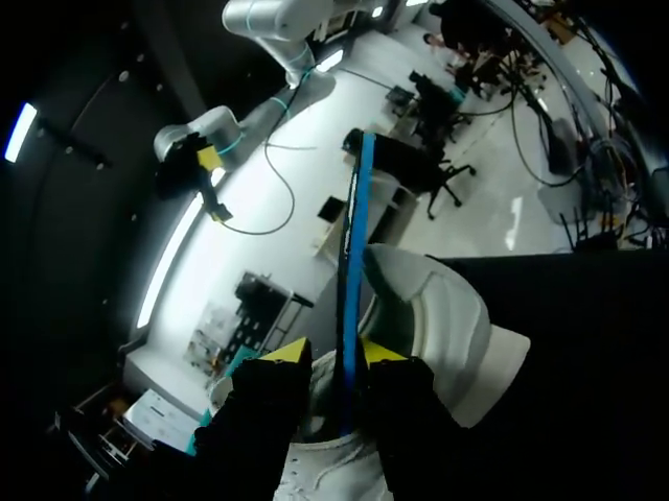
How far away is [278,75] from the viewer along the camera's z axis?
277.8 centimetres

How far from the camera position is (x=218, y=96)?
231.1cm

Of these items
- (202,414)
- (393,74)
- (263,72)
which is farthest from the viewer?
(393,74)

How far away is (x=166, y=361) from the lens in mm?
2617

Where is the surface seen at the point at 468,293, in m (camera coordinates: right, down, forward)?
(0.076, 0.021, 0.108)

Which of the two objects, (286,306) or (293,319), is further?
(293,319)

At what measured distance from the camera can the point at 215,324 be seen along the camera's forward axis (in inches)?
98.80

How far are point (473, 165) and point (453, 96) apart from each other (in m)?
2.392

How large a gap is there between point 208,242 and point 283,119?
2.892 meters

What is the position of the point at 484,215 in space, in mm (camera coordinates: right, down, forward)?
(1046, -287, 1277)

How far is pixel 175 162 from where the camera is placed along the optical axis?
0.850 ft

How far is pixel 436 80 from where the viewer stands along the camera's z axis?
2766 mm

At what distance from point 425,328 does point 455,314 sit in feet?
0.073

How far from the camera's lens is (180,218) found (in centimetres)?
227.9

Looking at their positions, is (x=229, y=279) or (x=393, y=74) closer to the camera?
(x=229, y=279)

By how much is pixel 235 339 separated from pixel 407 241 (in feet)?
7.832

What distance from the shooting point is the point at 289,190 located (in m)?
3.038

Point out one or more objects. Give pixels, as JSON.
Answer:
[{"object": "insole", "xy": [350, 262]}]
